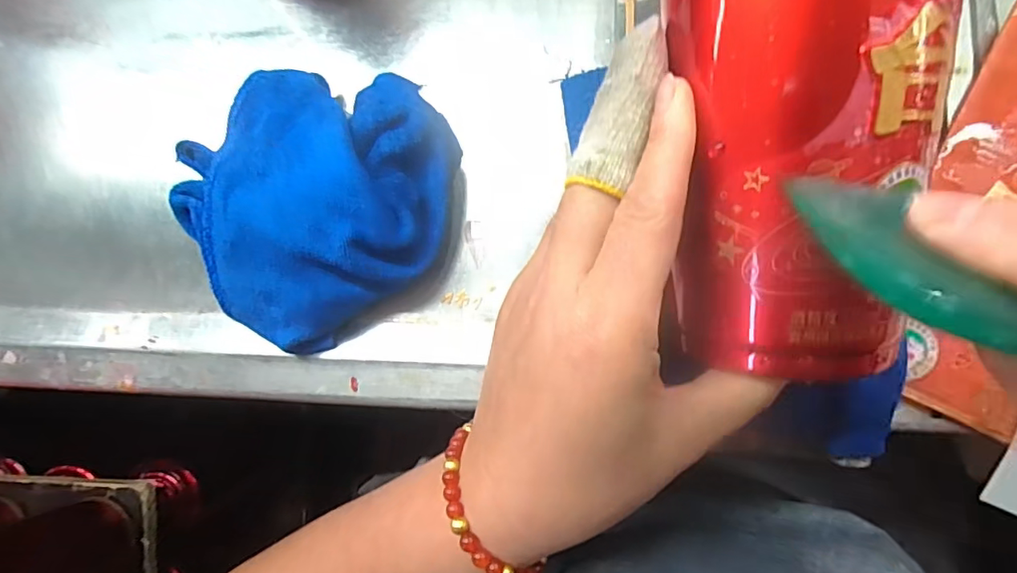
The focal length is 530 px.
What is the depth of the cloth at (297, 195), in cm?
25.4
